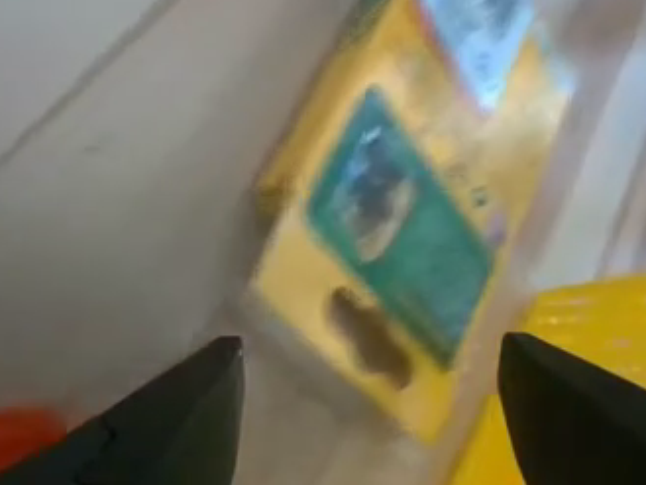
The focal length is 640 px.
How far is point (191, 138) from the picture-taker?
11.1cm

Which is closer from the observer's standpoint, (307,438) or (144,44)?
(144,44)

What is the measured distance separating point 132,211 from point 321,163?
3.5cm

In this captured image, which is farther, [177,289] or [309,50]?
[309,50]

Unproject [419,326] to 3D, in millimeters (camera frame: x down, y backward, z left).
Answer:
(19, -140, -21)

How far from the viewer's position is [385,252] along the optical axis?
0.429ft

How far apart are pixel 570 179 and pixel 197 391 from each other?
0.17 metres

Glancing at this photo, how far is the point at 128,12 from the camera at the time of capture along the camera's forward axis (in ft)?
0.34

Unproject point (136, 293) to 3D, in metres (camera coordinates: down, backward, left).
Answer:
(0.008, -0.105, 0.031)

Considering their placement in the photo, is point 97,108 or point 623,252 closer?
point 97,108

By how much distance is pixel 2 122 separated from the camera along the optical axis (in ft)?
0.29

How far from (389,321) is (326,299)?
2.0 cm

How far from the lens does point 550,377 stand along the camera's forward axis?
87 mm

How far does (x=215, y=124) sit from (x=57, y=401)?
53 millimetres

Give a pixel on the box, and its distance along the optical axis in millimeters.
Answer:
(407, 228), 136 millimeters

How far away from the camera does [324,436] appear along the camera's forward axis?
13.6 cm

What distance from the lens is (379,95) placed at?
5.06 inches

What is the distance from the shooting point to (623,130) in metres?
0.25
